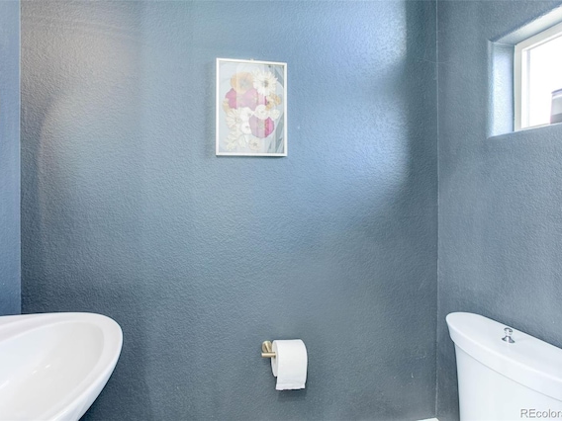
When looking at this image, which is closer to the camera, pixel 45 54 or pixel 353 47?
pixel 45 54

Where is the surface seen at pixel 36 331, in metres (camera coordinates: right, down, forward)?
(-0.70, 0.35, 0.84)

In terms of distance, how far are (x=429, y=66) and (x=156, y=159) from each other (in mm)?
1328

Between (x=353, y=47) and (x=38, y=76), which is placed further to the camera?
(x=353, y=47)

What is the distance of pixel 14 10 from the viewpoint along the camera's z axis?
1.09 meters

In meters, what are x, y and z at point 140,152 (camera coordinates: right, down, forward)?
(-0.57, -0.23, 1.21)

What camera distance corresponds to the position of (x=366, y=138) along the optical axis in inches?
55.7

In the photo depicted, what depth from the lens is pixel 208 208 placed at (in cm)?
126

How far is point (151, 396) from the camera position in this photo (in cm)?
121

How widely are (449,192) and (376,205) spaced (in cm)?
34

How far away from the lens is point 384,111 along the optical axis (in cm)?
143

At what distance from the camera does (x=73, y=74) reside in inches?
45.3

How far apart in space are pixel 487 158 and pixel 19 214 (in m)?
1.84

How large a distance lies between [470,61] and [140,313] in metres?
1.73

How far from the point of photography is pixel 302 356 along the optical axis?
1.23 meters

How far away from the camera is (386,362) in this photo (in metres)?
1.44

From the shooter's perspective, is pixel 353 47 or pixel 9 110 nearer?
pixel 9 110

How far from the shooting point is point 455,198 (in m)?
1.41

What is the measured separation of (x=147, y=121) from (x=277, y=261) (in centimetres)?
79

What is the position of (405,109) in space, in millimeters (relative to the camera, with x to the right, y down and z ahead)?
(579, -476, 1457)

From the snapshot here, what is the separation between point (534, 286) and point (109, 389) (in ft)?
5.32
